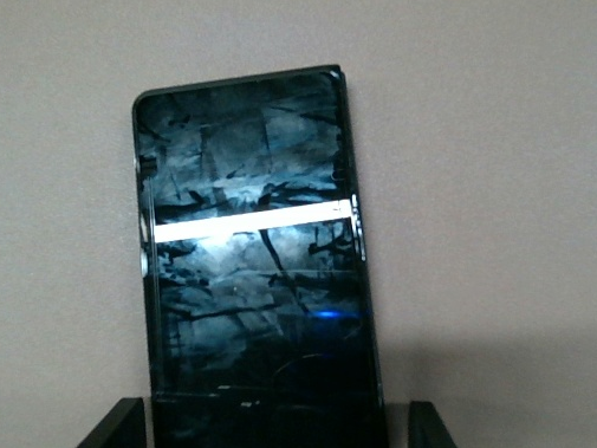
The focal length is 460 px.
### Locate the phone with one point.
255,281

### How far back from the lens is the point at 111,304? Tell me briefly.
Depth: 160 mm.

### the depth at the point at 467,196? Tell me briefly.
Maybe 154 mm.

